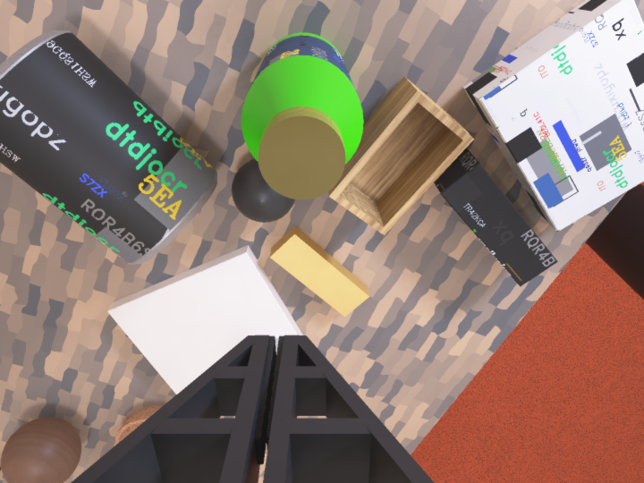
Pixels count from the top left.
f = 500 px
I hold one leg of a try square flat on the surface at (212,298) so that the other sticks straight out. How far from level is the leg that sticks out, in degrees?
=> around 90 degrees
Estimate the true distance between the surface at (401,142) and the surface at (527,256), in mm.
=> around 108 millimeters
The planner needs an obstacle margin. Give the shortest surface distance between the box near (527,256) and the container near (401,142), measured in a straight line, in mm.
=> around 11 millimeters
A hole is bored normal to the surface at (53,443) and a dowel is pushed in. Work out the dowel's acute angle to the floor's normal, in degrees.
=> around 76 degrees
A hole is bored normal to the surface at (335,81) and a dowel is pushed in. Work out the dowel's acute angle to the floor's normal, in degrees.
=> around 66 degrees
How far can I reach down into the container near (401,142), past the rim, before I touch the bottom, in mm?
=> around 36 millimeters
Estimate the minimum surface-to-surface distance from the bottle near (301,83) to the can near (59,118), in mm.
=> around 43 millimeters
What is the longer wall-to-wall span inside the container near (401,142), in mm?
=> around 67 millimeters
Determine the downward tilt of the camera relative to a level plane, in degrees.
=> around 61 degrees
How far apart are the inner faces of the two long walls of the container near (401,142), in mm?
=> around 34 millimeters
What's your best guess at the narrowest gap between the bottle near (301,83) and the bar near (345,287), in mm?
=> around 72 millimeters
